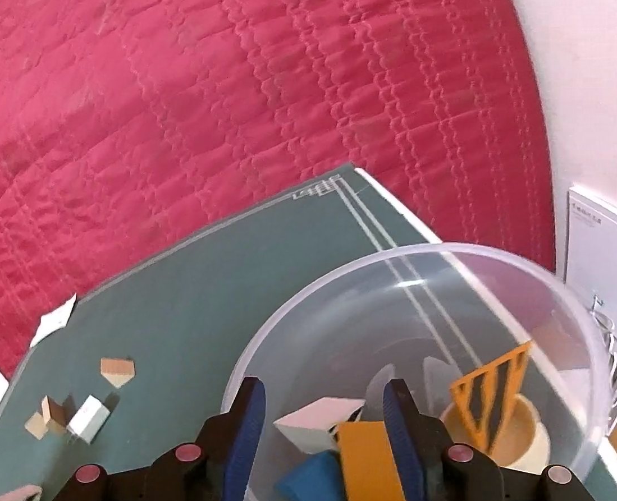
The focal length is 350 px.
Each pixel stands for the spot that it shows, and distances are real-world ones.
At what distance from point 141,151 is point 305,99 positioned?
1.052ft

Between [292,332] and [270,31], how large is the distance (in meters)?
0.545

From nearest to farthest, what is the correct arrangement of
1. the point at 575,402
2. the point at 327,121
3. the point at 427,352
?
the point at 575,402, the point at 427,352, the point at 327,121

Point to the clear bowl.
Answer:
(533,276)

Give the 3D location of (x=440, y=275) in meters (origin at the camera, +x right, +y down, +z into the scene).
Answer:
(0.102, 0.018, 0.254)

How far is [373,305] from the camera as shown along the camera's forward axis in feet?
0.867

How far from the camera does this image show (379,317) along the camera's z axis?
257 mm

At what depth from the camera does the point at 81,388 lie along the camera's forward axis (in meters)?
0.346

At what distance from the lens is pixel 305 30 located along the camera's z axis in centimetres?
54.2

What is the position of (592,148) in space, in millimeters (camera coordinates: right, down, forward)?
(606, -250, 544)

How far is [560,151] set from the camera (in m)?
0.650

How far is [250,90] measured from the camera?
0.579 m

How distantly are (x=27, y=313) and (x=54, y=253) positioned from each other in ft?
0.717

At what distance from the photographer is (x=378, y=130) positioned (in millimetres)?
632

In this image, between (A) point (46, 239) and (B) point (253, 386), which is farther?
(A) point (46, 239)

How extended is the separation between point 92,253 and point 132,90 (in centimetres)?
35.2

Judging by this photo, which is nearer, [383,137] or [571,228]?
[383,137]

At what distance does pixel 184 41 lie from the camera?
0.522 meters
